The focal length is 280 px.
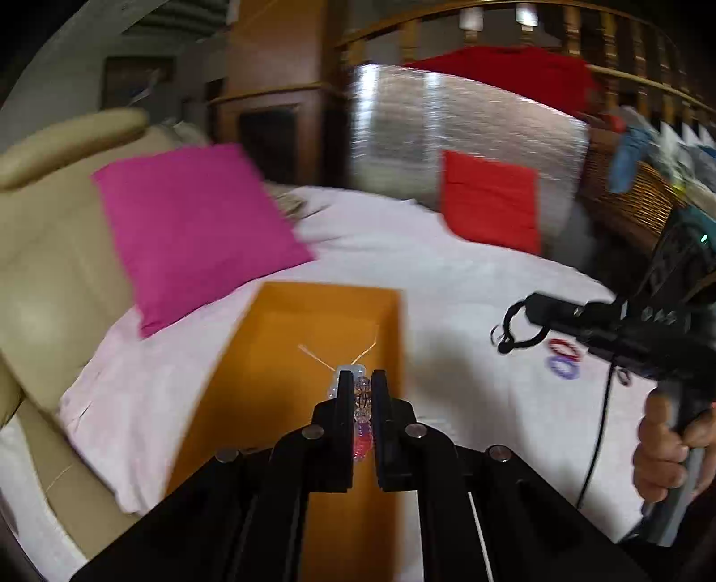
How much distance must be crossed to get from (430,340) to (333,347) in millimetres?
143

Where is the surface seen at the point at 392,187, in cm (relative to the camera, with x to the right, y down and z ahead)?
(15.1, -50.7, 108.5)

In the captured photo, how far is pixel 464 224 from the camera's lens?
2.835 ft

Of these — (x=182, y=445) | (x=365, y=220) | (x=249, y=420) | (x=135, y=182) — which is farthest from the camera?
(x=365, y=220)

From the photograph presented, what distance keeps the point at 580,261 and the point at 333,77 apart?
140.9 centimetres

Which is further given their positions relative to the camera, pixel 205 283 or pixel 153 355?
pixel 205 283

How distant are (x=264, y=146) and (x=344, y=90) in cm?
40.3

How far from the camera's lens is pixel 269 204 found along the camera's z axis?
554mm

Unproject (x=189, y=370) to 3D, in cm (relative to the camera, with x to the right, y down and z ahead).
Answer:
(-23.2, 8.7, 32.4)

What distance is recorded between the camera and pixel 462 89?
0.759 meters

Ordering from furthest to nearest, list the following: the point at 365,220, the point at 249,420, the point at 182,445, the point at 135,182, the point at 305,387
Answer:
the point at 365,220 > the point at 135,182 > the point at 305,387 > the point at 249,420 > the point at 182,445

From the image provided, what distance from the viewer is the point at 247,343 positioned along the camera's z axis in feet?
1.125

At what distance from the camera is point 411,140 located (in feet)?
3.093

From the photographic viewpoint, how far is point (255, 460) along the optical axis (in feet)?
0.220

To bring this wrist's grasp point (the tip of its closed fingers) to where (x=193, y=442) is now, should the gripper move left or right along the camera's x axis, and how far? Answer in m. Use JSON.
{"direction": "left", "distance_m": 0.152}

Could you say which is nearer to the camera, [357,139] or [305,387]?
[305,387]

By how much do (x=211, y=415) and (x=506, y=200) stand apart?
1068 millimetres

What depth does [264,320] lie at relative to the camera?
38.7cm

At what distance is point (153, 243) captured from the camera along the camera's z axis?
353mm

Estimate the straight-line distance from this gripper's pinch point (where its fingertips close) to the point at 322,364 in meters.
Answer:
0.223

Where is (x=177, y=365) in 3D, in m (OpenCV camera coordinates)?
(-0.256, 0.083, 0.327)

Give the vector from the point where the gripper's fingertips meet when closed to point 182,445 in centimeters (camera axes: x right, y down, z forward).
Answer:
(-15.2, 8.5, 5.2)

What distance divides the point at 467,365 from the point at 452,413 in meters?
0.087

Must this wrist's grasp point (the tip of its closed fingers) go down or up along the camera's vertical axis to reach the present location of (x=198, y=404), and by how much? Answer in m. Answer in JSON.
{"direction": "down", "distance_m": 0.058}

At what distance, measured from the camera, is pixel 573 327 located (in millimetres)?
141

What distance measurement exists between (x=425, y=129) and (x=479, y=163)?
25.1cm

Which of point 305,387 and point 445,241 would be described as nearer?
point 305,387
